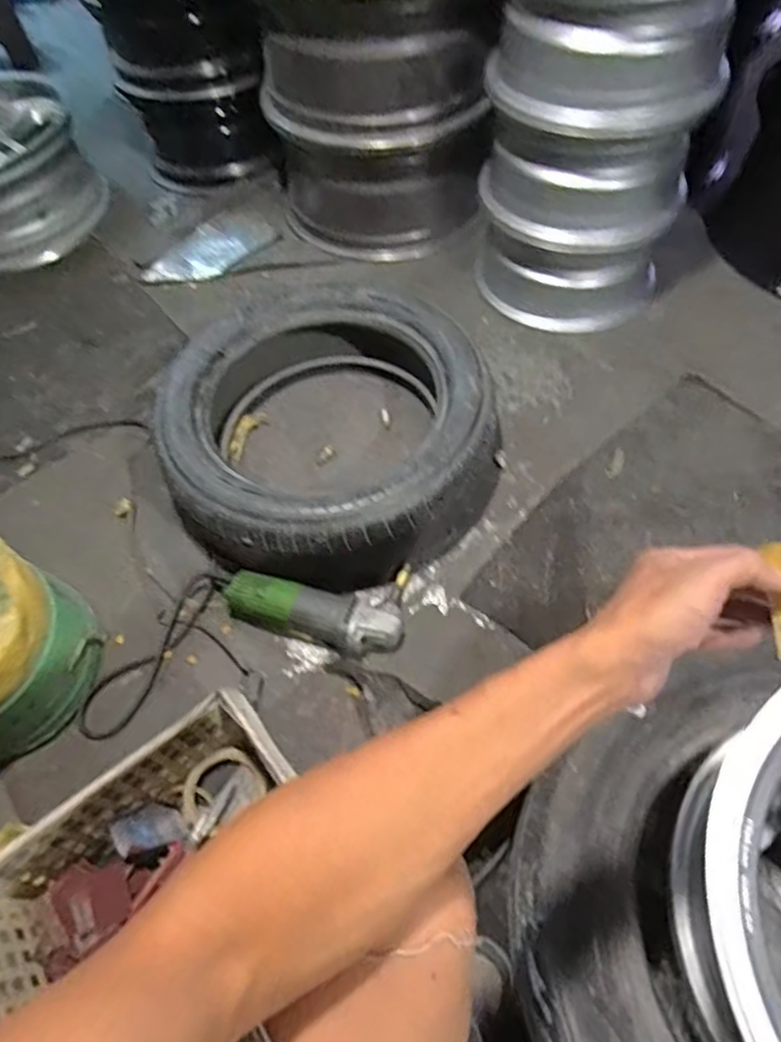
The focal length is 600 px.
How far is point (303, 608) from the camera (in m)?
0.80
